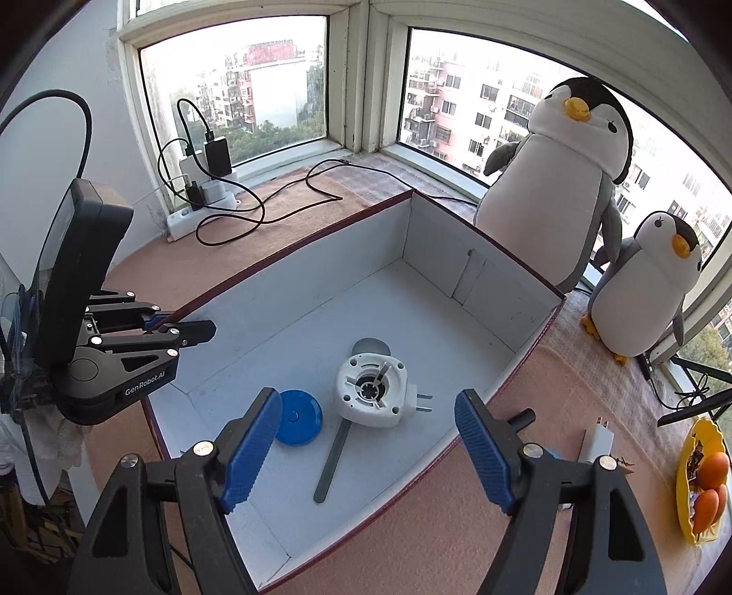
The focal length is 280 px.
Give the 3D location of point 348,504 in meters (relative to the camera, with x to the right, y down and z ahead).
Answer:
(-0.016, 0.155, 0.198)

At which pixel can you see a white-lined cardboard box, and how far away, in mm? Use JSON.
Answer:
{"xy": [320, 330], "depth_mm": 291}

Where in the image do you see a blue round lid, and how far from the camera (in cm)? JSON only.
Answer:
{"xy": [298, 417], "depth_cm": 22.5}

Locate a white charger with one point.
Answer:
(597, 441)

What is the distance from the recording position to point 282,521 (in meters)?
0.184

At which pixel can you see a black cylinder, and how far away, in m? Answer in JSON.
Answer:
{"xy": [522, 419], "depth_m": 0.230}

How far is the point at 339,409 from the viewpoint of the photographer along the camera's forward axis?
0.699ft

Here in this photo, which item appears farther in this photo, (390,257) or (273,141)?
(273,141)

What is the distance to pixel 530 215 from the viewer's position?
0.948ft

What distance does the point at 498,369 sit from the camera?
0.903 ft

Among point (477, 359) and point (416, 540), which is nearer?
point (416, 540)

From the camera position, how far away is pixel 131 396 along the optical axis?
103mm

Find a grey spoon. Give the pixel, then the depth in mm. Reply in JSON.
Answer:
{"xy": [333, 462], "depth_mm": 216}

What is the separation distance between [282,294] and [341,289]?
82 mm

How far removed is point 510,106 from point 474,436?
508mm

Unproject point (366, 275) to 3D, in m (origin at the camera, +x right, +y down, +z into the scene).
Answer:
(-0.001, -0.051, 0.332)

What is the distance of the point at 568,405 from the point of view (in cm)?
25.1

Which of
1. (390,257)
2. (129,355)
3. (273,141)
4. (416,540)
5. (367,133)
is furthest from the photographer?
(367,133)

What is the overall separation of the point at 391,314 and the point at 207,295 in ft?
0.624

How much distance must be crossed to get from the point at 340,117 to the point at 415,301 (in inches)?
18.26

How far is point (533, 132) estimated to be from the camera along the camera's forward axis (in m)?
0.250

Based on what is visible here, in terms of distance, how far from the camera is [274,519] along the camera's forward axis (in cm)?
18.4
